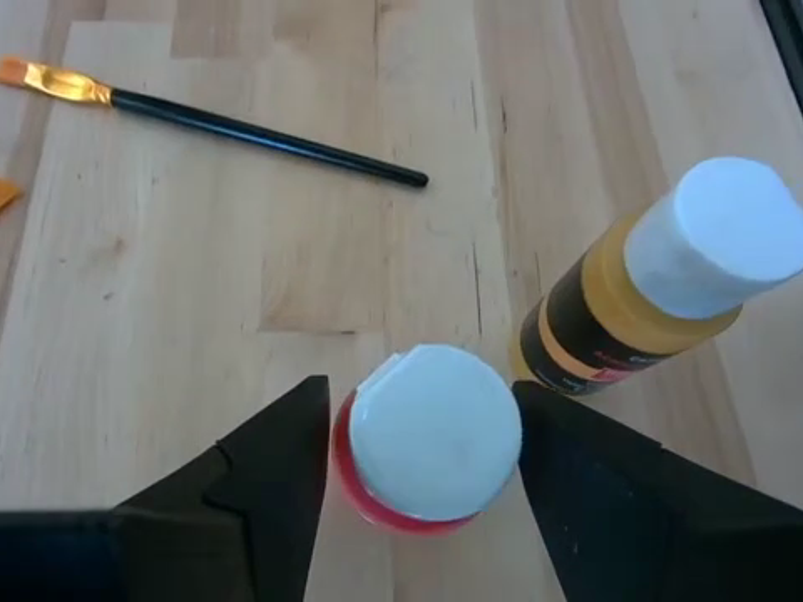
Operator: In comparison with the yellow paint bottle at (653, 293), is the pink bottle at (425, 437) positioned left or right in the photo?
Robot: Left.
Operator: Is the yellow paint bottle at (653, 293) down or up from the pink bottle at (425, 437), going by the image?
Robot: Up.
